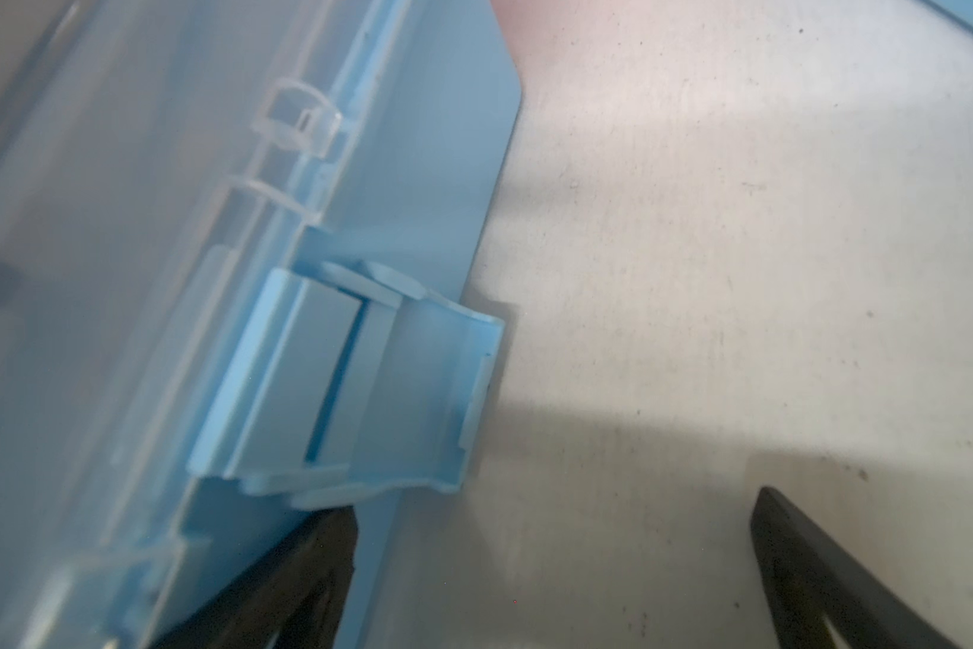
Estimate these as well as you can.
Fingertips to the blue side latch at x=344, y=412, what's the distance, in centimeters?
Estimated at 5.1 centimeters.

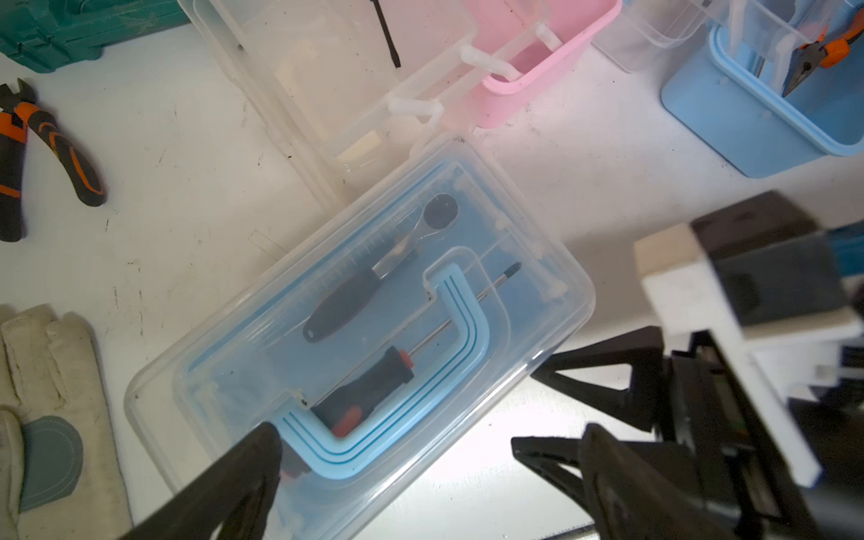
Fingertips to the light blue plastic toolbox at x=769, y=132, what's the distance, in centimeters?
Estimated at 39.6 centimeters.

